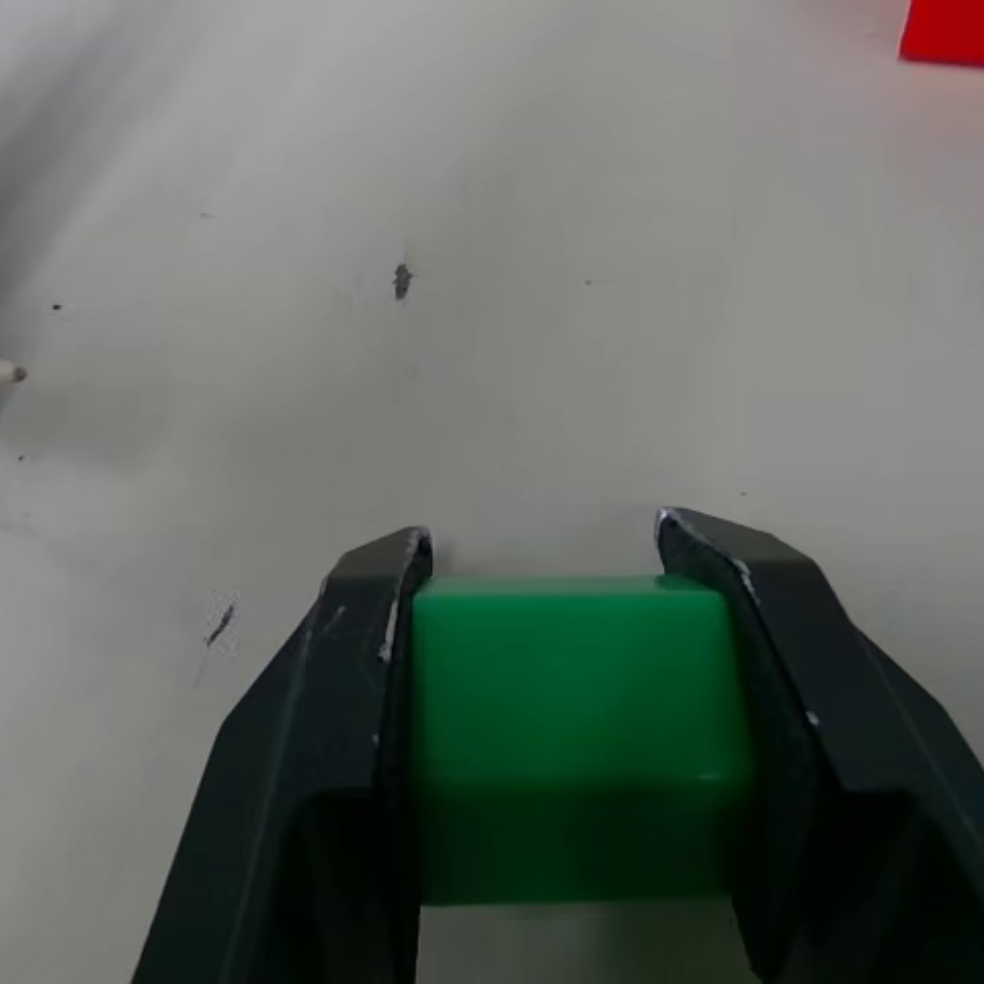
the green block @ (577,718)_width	2.8 centimeters.
